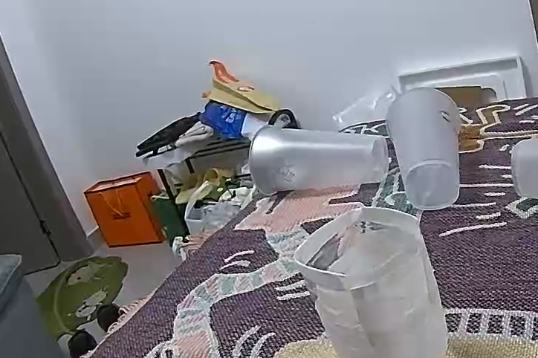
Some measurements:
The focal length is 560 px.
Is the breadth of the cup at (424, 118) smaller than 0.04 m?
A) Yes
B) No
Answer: B
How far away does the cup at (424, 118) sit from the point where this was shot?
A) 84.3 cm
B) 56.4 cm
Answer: B
